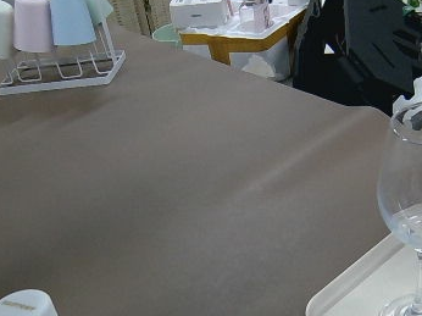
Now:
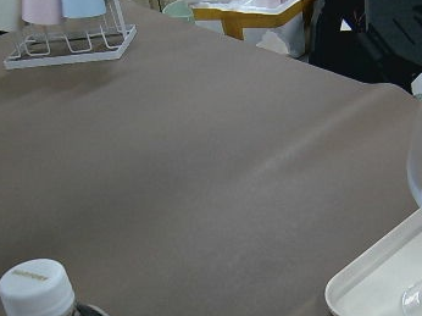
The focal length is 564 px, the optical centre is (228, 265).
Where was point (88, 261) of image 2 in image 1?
[78, 284]
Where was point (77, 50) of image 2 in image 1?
[68, 76]
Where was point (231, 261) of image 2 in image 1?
[216, 282]
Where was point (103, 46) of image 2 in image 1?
[93, 72]
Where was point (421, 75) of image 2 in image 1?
[401, 96]
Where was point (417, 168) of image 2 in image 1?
[387, 195]
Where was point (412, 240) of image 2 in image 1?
[390, 260]
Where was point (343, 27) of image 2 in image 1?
[326, 50]
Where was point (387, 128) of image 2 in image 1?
[366, 150]
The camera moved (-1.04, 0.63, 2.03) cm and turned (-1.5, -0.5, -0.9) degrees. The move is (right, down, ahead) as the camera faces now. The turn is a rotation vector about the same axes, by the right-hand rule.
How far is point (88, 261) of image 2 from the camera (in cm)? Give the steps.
In image 1: (78, 284)
Lens distortion: small
With the camera's turn undone = (78, 284) rotated by (1.5, 0.5, 0.9) degrees = (83, 267)
Shift in y = 267 - 261 = 6 px, too small to triangulate
Estimated depth ~ 59.5 cm
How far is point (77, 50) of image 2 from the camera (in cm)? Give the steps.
In image 1: (68, 76)
Lens distortion: small
With the camera's turn undone = (68, 76) rotated by (1.5, 0.5, 0.9) degrees = (75, 57)
Shift in y = 57 - 50 = 7 px, too small to triangulate
Estimated depth ~ 104.3 cm
